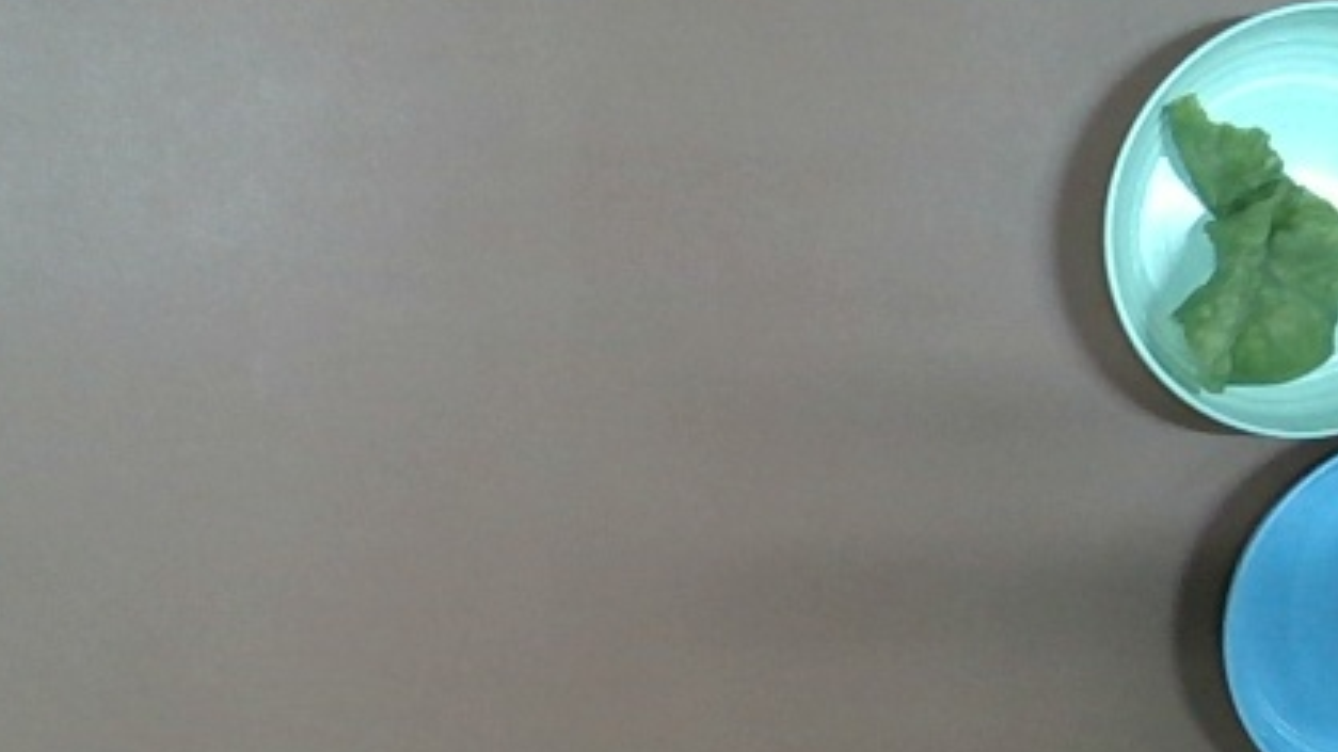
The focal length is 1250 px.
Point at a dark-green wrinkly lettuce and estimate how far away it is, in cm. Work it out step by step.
Pixel: (1256, 318)
Edges: (1255, 130), (1263, 383)
Size in pixels = √((1263 − 1255)² + (383 − 130)²) = 253 px
Real size ≈ 11.7 cm
Distance = focal length × real size ÷ size in pixels = 1250 × 11.7 ÷ 253 = 57.8 cm
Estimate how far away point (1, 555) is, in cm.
60.1
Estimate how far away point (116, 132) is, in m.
0.574
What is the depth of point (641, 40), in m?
0.572
